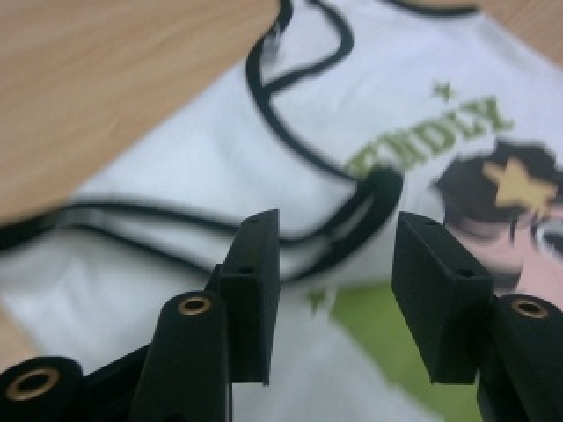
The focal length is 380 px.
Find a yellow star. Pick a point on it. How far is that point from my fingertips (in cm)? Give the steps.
Where the fingertips would meet: pixel (335, 233), depth: about 11.2 cm
Yellow star: pixel (526, 192), depth: about 19.7 cm
Forward = object depth - fingertip depth = 19.7 - 11.2 = 8.5 cm
Right of the fingertips: about 10.8 cm
Down from the fingertips: about -1.6 cm
Total distance = sqrt(forward^2 + right^2 + down^2) = sqrt(8.5^2 + 10.8^2 + (-1.6)^2) = 13.8 cm
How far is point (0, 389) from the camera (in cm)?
5.2
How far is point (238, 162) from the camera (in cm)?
18.9
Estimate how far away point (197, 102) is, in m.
0.224
